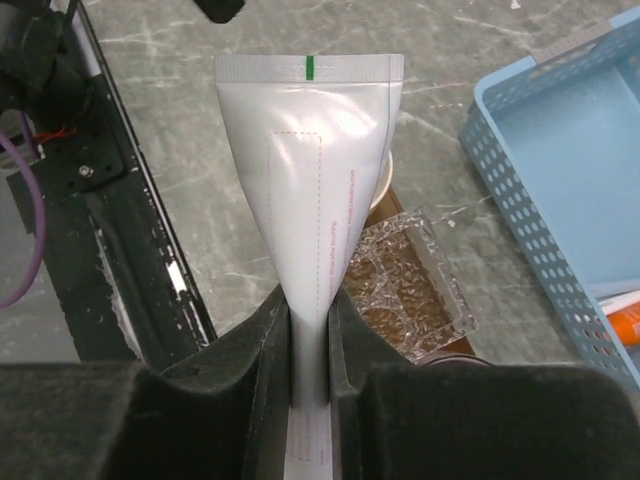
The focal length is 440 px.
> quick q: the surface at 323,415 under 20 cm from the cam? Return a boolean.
True
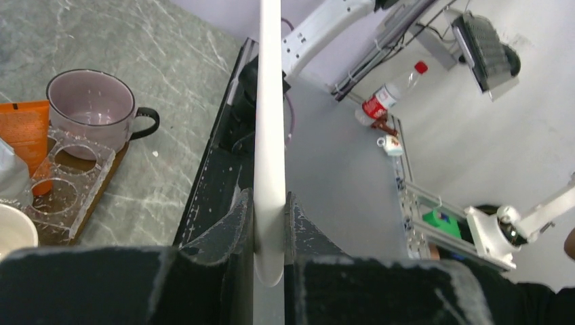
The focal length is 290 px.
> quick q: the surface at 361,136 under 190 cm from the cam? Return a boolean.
True
